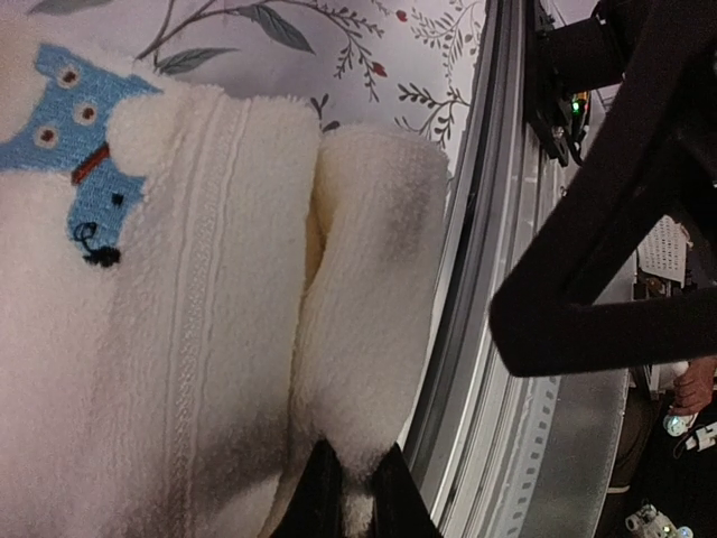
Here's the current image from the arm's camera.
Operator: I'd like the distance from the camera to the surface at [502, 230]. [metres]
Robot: Around 0.197 m.
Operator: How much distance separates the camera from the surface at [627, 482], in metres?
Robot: 0.618 m or so.
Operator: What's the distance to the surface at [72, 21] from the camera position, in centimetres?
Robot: Looks like 6.7 cm.
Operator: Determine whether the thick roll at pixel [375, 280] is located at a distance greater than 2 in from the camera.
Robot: Yes
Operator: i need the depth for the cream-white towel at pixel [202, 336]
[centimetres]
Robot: 7.4 cm or so.
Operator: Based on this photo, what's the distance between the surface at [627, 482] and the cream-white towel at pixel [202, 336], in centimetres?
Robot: Somewhere around 97.9 cm.
